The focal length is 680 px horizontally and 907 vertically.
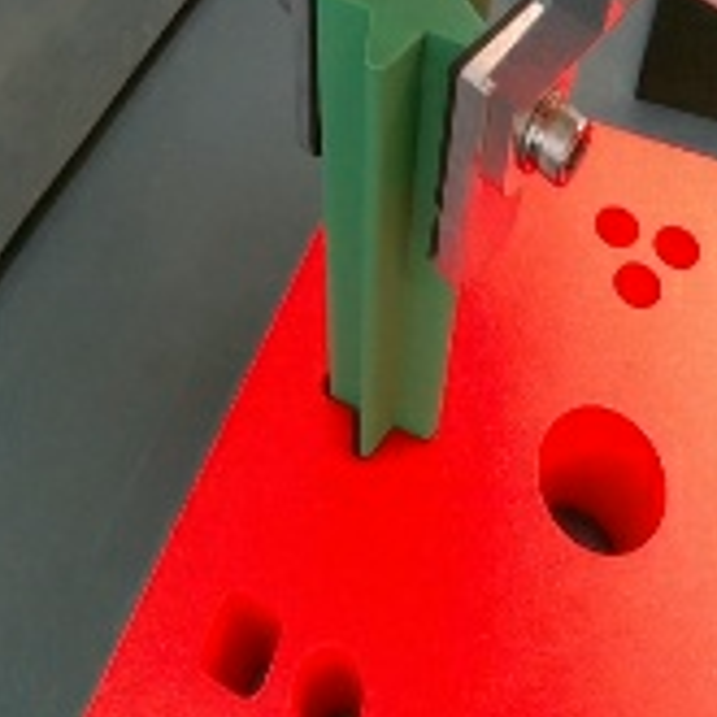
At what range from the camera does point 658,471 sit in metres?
0.193

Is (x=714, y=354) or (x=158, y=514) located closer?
(x=714, y=354)

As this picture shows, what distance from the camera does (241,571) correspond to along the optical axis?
0.184 meters

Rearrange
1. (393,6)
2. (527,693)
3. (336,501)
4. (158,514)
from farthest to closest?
(158,514)
(336,501)
(527,693)
(393,6)

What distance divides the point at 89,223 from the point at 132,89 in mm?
74

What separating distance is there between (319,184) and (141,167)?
0.088 m

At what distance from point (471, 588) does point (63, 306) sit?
0.202m

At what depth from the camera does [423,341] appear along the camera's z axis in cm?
17.0

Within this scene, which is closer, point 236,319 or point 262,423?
point 262,423

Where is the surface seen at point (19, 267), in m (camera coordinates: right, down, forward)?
(-0.153, -0.031, 0.303)

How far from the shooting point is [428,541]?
18.5 cm

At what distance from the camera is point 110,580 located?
236 mm

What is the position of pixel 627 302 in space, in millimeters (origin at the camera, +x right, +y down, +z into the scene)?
(91, -14, 229)

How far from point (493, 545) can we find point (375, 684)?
1.63 inches

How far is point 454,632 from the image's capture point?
6.86 inches

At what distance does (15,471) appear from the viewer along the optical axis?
0.257m

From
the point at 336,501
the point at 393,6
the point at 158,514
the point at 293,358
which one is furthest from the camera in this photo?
the point at 158,514

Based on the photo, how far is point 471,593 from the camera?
17.8 centimetres

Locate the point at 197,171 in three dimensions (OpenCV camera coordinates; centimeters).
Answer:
(-7.7, -6.7, 32.3)

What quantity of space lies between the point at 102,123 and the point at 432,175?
0.260 metres

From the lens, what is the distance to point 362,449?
192 millimetres

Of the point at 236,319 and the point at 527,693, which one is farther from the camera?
the point at 236,319

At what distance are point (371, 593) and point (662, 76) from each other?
0.803 feet
